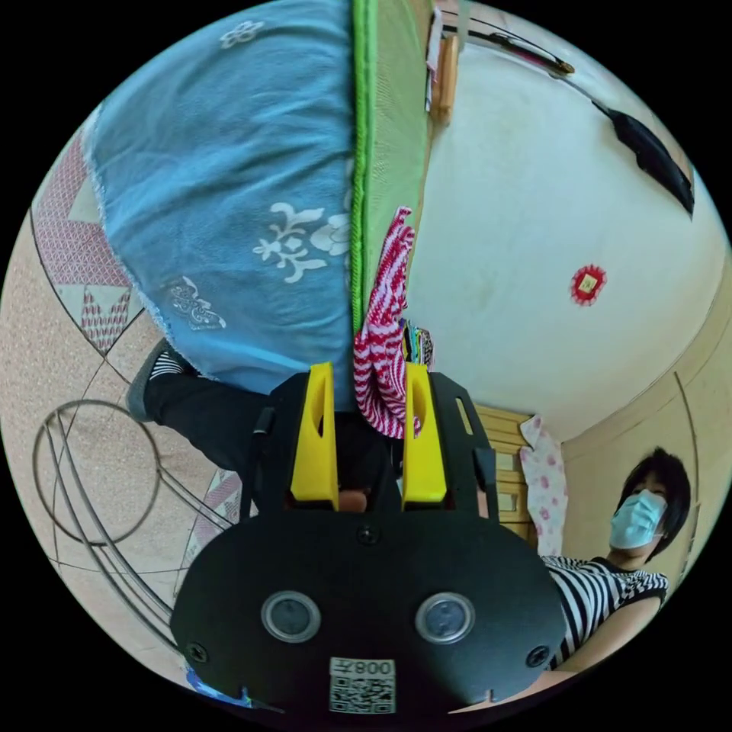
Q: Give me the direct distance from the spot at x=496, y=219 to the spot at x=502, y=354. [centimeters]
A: 94.0cm
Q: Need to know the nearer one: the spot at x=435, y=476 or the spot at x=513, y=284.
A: the spot at x=435, y=476
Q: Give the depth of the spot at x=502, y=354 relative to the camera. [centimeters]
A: 139.2cm
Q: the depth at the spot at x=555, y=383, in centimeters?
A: 140.6cm
